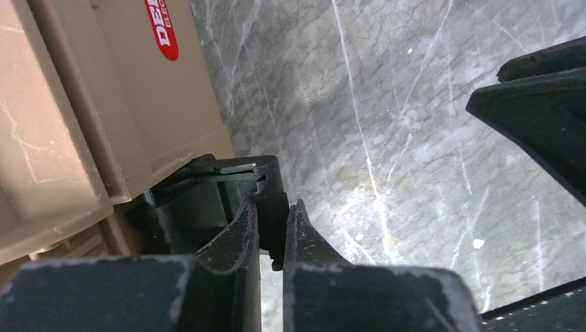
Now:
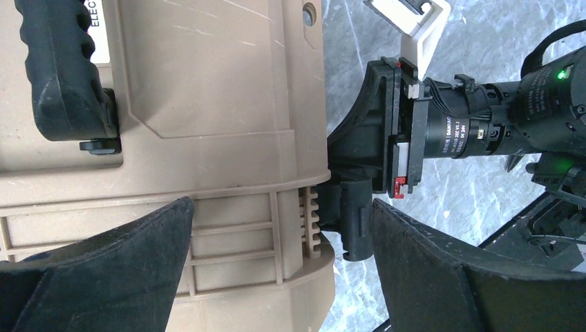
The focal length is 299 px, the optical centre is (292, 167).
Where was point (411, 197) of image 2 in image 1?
[417, 214]
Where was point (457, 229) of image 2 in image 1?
[497, 266]
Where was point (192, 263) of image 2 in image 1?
out of view
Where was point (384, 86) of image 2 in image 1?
moved
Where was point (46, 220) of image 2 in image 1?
out of view
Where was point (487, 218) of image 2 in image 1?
[560, 259]
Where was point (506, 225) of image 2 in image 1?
out of view
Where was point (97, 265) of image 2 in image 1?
on the gripper
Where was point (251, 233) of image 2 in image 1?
out of view
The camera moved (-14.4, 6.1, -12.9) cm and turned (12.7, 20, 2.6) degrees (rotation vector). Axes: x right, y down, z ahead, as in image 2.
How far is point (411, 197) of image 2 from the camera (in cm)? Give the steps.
Match in image 1: (417, 214)
Lens distortion: small
Corrected for the turn = (417, 214) rotated by (-12.7, -20, -2.6) degrees = (313, 276)
Disparity in x = 313 - 411 = -98 px
Pixels from centre = 313 - 292 = 21 px
Depth = (focal length * move right - pixels from centre * move ahead) / disparity = (299 * (-14.4) - 21 * (-12.9)) / (-98) = (-4305.6 - (-270.9)) / (-98) = -4034.7 / (-98) = 41.2 cm
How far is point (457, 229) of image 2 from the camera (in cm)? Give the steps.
Match in image 1: (497, 266)
Lens distortion: small
Corrected for the turn = (497, 266) rotated by (-12.7, -20, -2.6) degrees = (385, 317)
Disparity in y = 317 - 229 = 88 px
Pixels from centre = 317 - 167 = 150 px
Depth = (focal length * move down - pixels from centre * move ahead) / disparity = (299 * 6.1 - 150 * (-12.9)) / 88 = (1823.9 - (-1935)) / 88 = 3758.9 / 88 = 42.7 cm
